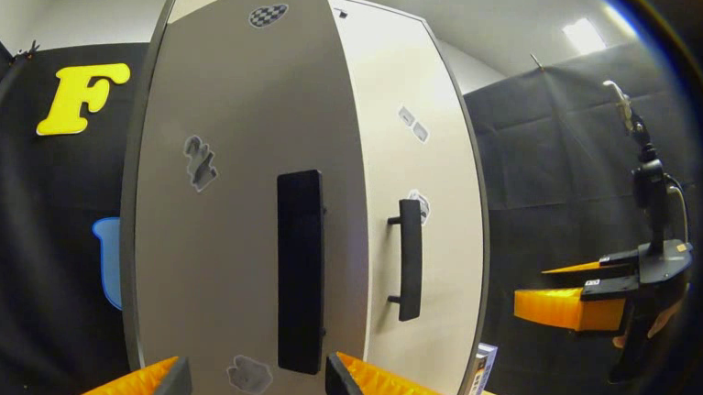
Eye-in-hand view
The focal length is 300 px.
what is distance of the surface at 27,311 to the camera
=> 36.1cm.
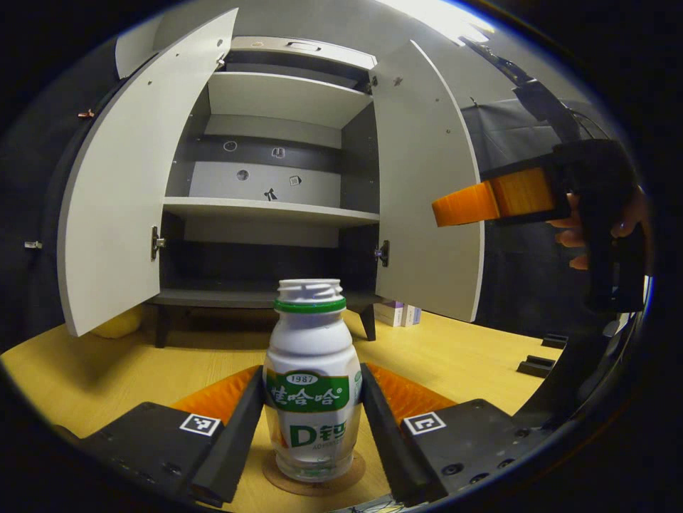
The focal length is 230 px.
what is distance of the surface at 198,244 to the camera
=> 58.5cm.
